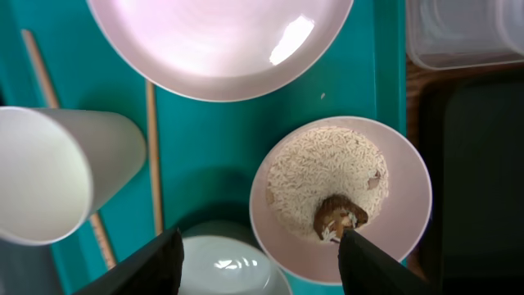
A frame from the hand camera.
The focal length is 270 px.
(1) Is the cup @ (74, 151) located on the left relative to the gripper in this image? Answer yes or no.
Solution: Yes
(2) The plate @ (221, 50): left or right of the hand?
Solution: Left
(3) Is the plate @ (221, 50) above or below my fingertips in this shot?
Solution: Above
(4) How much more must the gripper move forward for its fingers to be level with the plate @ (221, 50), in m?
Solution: 0.140 meters
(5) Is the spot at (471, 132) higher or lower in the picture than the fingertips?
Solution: Higher
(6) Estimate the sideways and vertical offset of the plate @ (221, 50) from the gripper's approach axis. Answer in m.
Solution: Left 0.030 meters and up 0.054 meters
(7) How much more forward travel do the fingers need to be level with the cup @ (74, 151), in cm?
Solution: 5.5 centimeters
